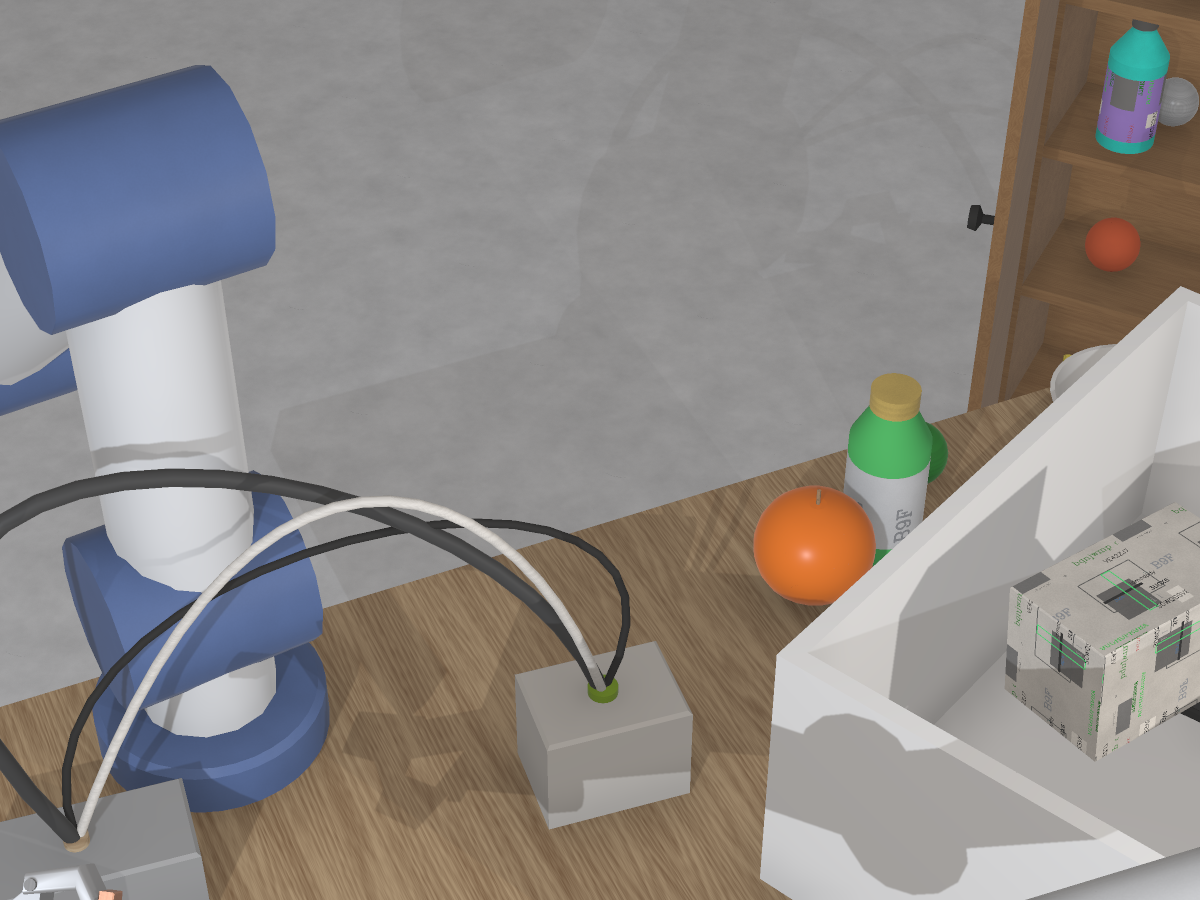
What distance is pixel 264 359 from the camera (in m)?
2.881

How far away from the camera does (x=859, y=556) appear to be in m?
1.272

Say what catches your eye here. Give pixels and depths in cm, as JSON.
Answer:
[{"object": "bottle", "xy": [890, 460], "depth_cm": 128.0}]

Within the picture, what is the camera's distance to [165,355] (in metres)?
1.016

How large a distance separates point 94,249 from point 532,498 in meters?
1.727

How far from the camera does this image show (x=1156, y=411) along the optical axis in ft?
4.276

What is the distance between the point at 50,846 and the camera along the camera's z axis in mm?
1099

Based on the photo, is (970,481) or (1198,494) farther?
(1198,494)

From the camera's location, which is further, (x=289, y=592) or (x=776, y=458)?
(x=776, y=458)

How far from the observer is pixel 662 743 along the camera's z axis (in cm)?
115.7

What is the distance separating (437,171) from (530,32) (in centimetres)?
44.4

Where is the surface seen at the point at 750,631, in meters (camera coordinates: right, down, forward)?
(0.091, 0.109, 1.291)

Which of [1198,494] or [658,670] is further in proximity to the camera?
[1198,494]

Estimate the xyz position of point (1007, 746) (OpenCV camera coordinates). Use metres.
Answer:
(0.231, 0.168, 1.216)

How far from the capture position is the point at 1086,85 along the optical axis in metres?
2.620

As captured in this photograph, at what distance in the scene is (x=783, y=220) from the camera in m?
3.136

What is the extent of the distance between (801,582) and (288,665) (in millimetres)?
304

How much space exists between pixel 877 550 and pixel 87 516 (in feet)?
5.048
